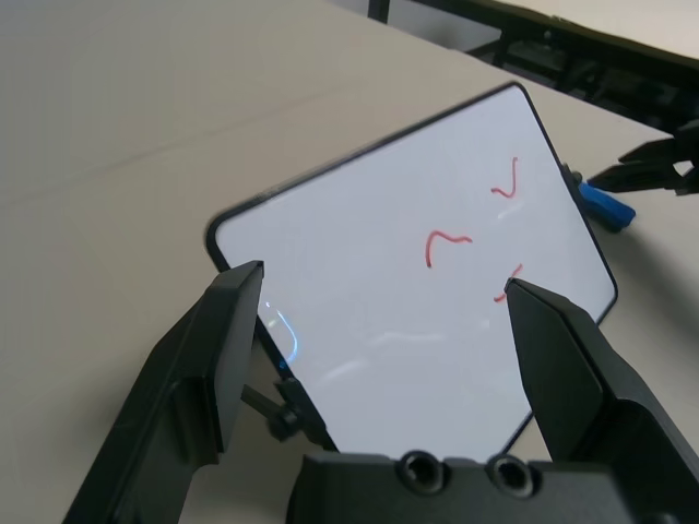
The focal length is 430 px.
(1) Distance from camera: which is greater, the surface at 585,457 or the surface at 406,493? Tell me briefly.
Solution: It would be the surface at 585,457.
(2) How far away does the surface at 575,437 sit from the point where this was shot? Tell me briefly.
Solution: Around 8.7cm.
(3) What's the depth to the surface at 188,352? Tell me briefly.
Solution: About 8.3cm from the camera.
(4) distance from camera to the surface at 143,421? Tell me briefly.
Solution: Around 6.8cm.
(5) How much distance lies between the surface at 575,437 and the surface at 585,457, point to point? Tell me briefly.
Solution: approx 0.4cm
(6) Not the pixel distance, the real one: how far is the surface at 406,493 from the surface at 143,421? Tell me briefly.
Solution: I get 4.2cm.
